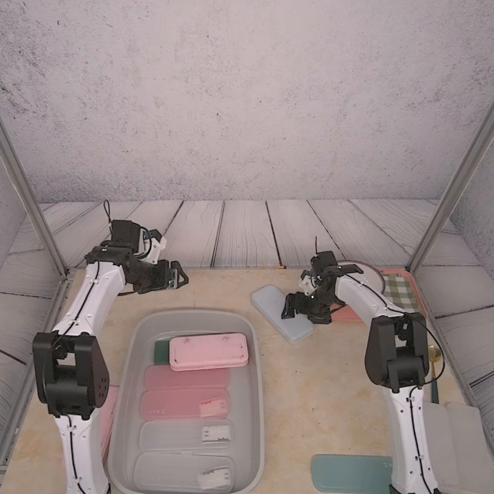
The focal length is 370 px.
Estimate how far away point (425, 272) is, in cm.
120.5
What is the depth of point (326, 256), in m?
0.927
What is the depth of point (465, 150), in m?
0.958
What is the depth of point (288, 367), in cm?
99.7
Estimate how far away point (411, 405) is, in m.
0.656
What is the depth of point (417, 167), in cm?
99.9
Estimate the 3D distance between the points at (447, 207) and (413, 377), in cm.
64.0
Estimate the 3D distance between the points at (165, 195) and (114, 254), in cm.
42.9
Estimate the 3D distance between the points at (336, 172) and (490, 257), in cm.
43.8
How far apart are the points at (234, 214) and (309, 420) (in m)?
0.612
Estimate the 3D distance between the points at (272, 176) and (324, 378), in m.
0.565
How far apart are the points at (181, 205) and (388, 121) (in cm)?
58.0
